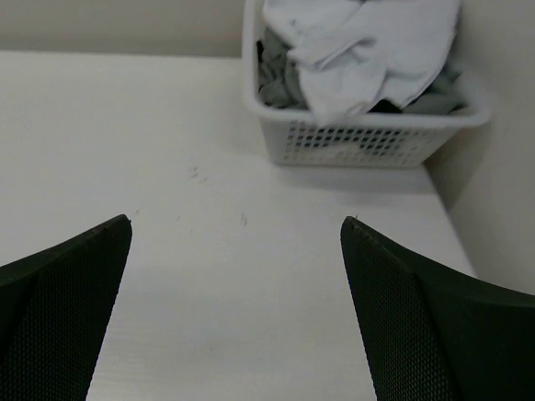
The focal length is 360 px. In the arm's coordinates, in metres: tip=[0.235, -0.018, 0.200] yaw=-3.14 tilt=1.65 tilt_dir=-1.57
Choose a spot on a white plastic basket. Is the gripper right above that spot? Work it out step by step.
White plastic basket: pixel (399, 141)
Going straight down, the gripper lands at: (237, 371)
Gap right in the image ≈ 0.174 m
Gap up in the image ≈ 0.221 m
Image right, in the arm's axes = (cos(yaw), sin(yaw)) = (cos(-3.14), sin(-3.14)) = (-1.000, -0.002)
Image up, in the arm's axes = (-sin(yaw), cos(yaw)) = (0.002, -1.000)
Move = gap right × image right + gap up × image up = 0.174 × (-1.000, -0.002) + 0.221 × (0.002, -1.000) = (-0.174, -0.221) m
New position = tip + move = (0.235, -0.018) + (-0.174, -0.221) = (0.061, -0.239) m
Length of the move = √((-0.174)² + (-0.221)²) = 0.281 m
Lined up (within 0.02 m)? 0.281 ≥ 0.02, so no
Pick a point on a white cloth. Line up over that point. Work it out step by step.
White cloth: pixel (374, 51)
Going straight down, the gripper lands at: (237, 371)
Gap right in the image ≈ 0.154 m
Gap up in the image ≈ 0.316 m
Image right, in the arm's axes = (cos(yaw), sin(yaw)) = (cos(-3.14), sin(-3.14)) = (-1.000, -0.002)
Image up, in the arm's axes = (-sin(yaw), cos(yaw)) = (0.002, -1.000)
Move = gap right × image right + gap up × image up = 0.154 × (-1.000, -0.002) + 0.316 × (0.002, -1.000) = (-0.153, -0.316) m
New position = tip + move = (0.235, -0.018) + (-0.153, -0.316) = (0.082, -0.334) m
Length of the move = √((-0.153)² + (-0.316)²) = 0.351 m
Lined up already (within 0.02 m)? 0.351 ≥ 0.02, so no
